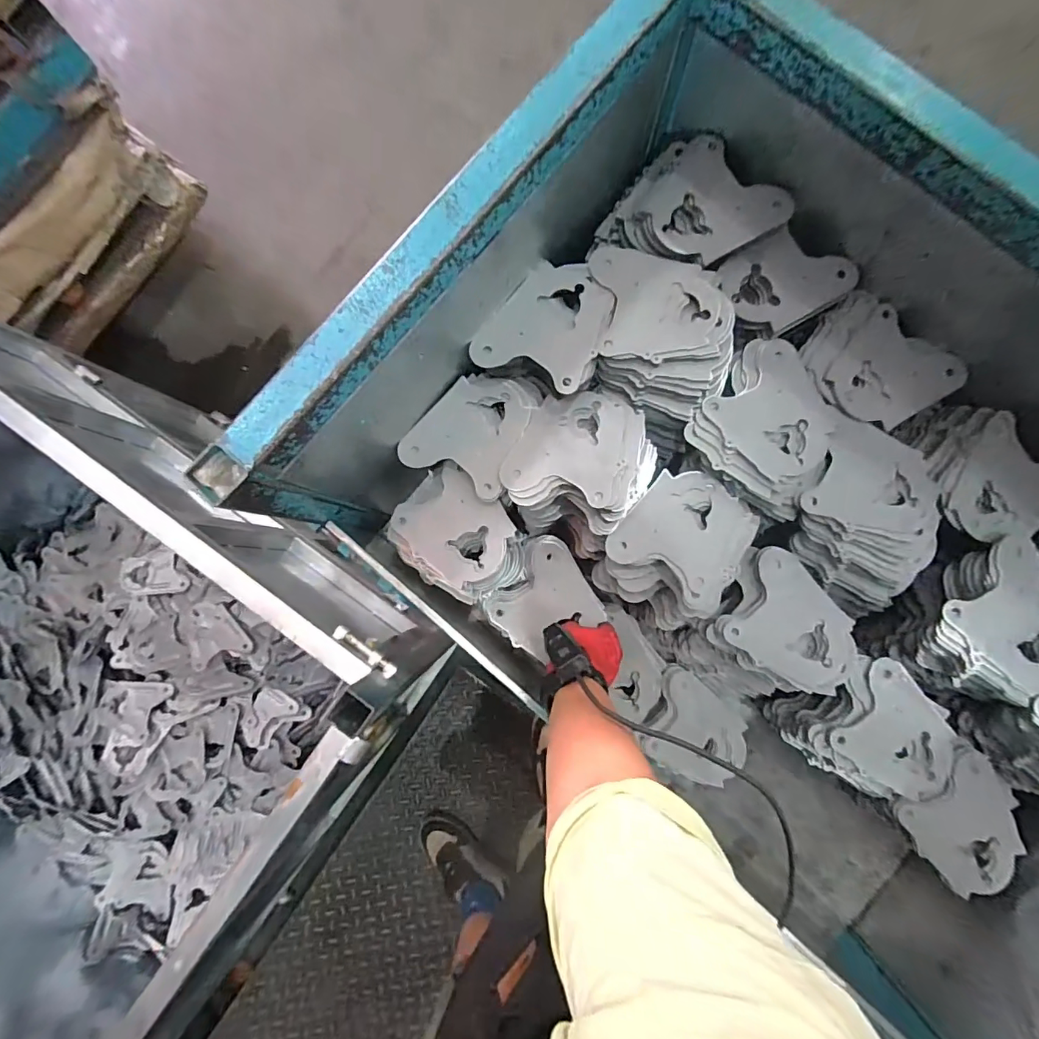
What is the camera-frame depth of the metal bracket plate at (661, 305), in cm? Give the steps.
Opposite edges: (602, 339), (733, 338)
Physical span parallel to the image plane: about 15.5 cm
Span in pixels = sqrt((733 - 602)^2 + (339 - 338)^2) = 131 px
Focal length: about 490 px
Distance = focal length * physical span / span in pixels = 490 * 15.5 / 131 = 58.0 cm
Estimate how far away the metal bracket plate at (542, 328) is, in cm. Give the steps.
Opposite edges: (587, 265), (550, 377)
Physical span parallel to the image plane: about 13.8 cm
Span in pixels = sqrt((587 - 550)^2 + (377 - 265)^2) = 118 px
Distance = focal length * physical span / span in pixels = 490 * 13.8 / 118 = 57.3 cm
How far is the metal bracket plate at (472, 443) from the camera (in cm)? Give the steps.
Opposite edges: (528, 382), (478, 497)
Physical span parallel to the image plane: about 15.2 cm
Span in pixels = sqrt((528 - 478)^2 + (497 - 382)^2) = 125 px
Distance = focal length * physical span / span in pixels = 490 * 15.2 / 125 = 59.6 cm
